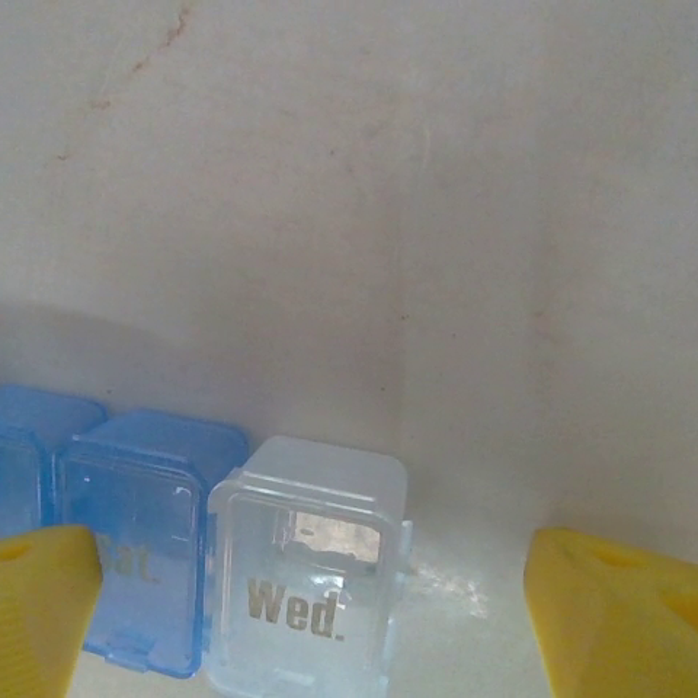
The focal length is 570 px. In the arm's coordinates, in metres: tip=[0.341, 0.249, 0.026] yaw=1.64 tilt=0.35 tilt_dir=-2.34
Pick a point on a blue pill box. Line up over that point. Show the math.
Blue pill box: pixel (135, 479)
Going straight down, the gripper lands at: (310, 553)
Offset right in the picture ≈ -0.027 m
Offset up in the picture ≈ 0.013 m
Picture right, in the arm's axes = (cos(yaw), sin(yaw)) = (cos(1.64), sin(1.64)) = (-0.069, 0.998)
Picture up, in the arm's axes = (-sin(yaw), cos(yaw)) = (-0.998, -0.069)
Move = offset right × picture right + offset up × picture up = -0.027 × (-0.069, 0.998) + 0.013 × (-0.998, -0.069) = (-0.011, -0.028) m
Target = tip + move = (0.341, 0.249) + (-0.011, -0.028) = (0.330, 0.221) m
Distance to move = √((-0.011)² + (-0.028)²) = 0.030 m
Already lined up (within 0.02 m)? 0.030 ≥ 0.02, so no
